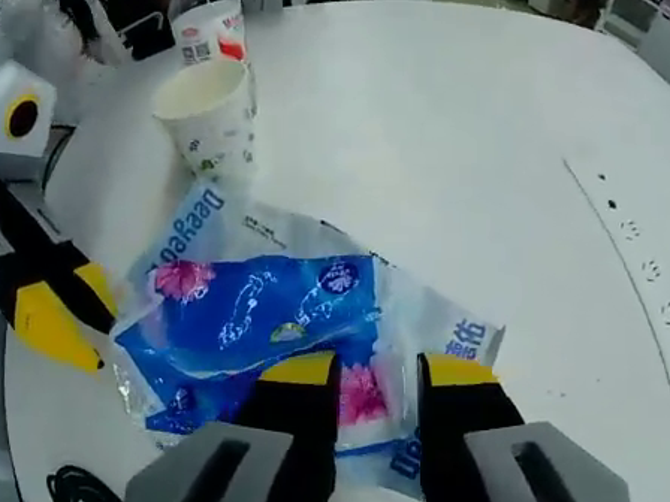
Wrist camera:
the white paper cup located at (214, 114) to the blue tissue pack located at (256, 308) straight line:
113 millimeters.
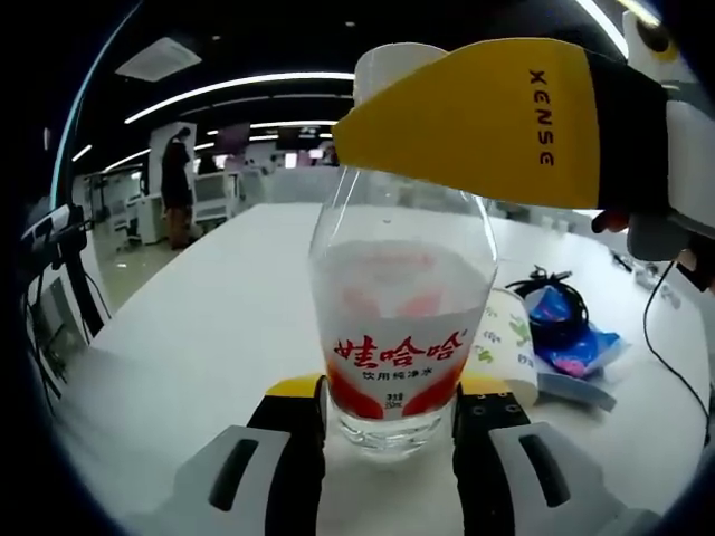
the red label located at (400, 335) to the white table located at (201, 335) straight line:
217 millimeters.
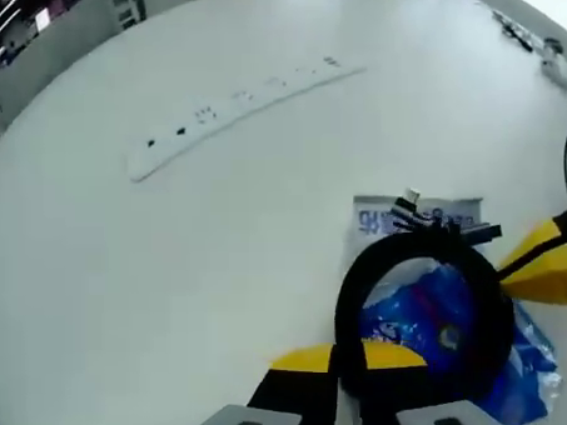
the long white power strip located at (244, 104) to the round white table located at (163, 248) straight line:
163 millimeters.
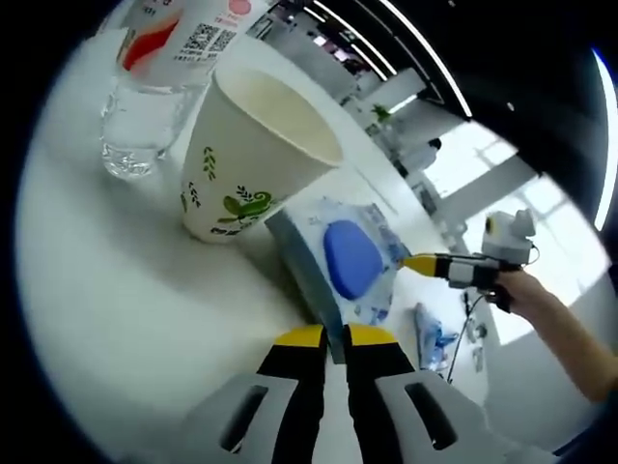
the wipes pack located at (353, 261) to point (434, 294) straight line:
351 millimeters.
